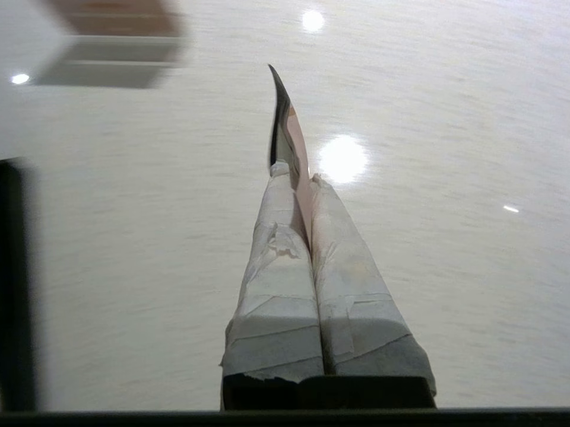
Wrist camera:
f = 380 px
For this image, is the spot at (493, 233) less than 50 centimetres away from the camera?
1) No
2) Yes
2
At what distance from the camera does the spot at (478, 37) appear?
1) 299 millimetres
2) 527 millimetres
1
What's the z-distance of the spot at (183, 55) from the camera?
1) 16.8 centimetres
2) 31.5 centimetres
2
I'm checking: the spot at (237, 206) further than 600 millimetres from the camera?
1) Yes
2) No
2
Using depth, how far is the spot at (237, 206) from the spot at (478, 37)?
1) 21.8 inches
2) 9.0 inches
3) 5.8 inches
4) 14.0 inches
2
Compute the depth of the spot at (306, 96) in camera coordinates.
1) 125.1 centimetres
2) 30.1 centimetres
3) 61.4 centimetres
2
